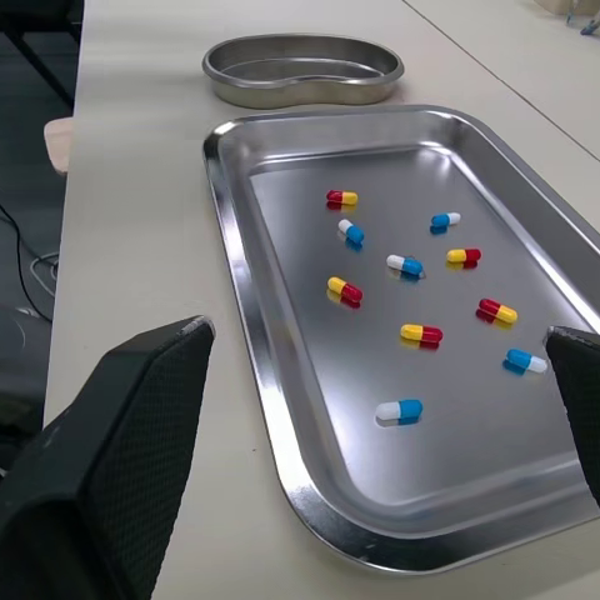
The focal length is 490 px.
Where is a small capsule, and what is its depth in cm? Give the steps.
Location: (523, 359)
Edge pixels: (508, 353), (545, 369)
Apparent size = √((545 − 508)² + (369 − 353)²) = 40 px
Physical size ≈ 1.9 cm
Depth = focal length × physical size / apparent size = 490 × 1.9 / 40 = 23.3 cm
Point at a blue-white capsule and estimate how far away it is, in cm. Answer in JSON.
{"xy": [409, 265], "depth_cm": 27.3}
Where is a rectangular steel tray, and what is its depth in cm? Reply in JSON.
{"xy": [459, 486], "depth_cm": 19.3}
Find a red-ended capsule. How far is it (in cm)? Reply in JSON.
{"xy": [491, 306], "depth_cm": 25.5}
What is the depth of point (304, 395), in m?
0.216
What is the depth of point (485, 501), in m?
0.185
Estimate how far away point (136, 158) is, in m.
0.344
